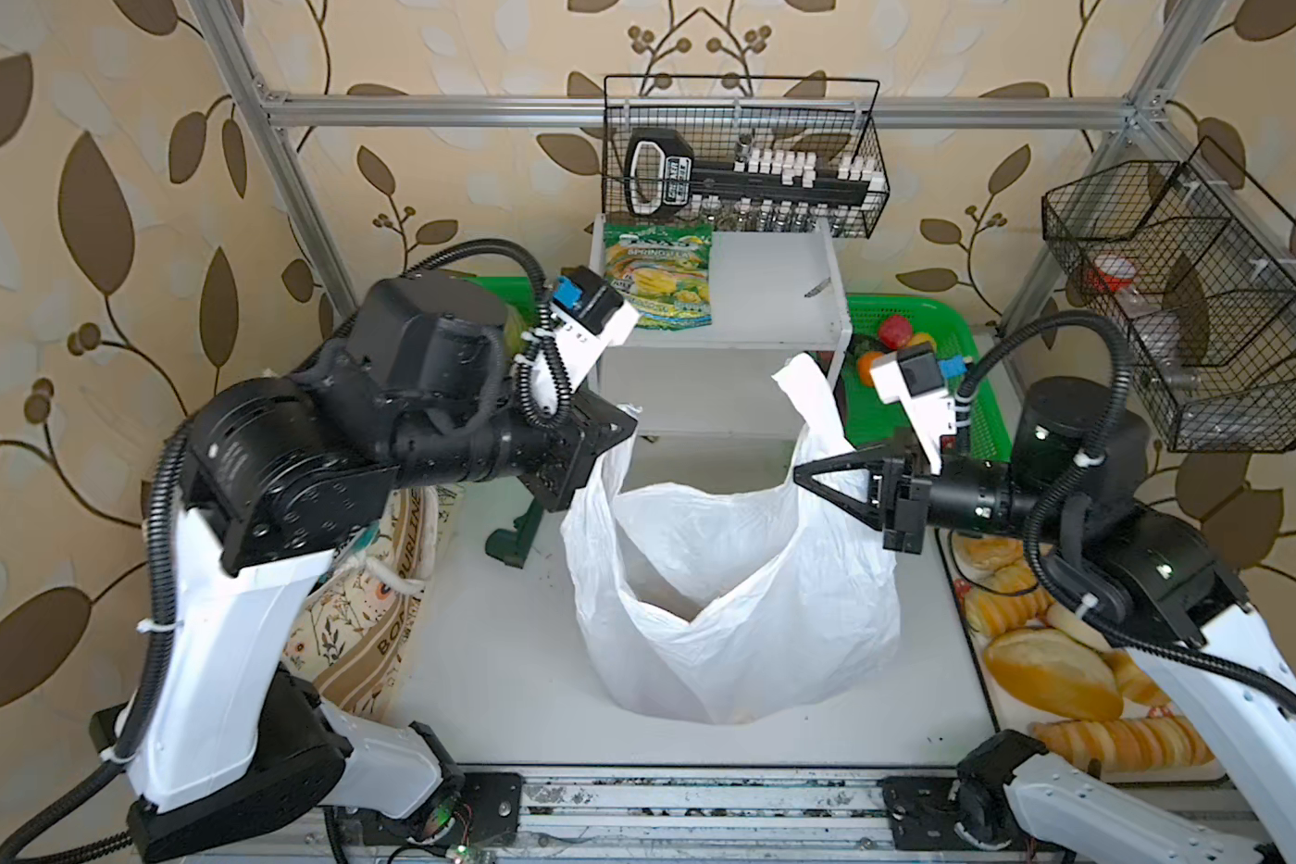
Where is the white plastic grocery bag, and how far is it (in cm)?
(711, 602), 57.6 cm
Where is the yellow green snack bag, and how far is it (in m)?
(665, 274), 0.783 m
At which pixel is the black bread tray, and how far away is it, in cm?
(1060, 682), 77.9 cm
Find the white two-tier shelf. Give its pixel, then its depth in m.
(770, 286), 0.815 m
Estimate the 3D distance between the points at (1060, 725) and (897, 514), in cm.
51.5
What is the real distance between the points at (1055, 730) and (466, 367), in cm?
81.4
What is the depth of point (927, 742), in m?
0.801
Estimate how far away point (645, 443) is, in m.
1.071
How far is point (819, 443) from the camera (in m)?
0.540
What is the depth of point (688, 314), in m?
0.760
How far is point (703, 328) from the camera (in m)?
0.760
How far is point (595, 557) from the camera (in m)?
0.577
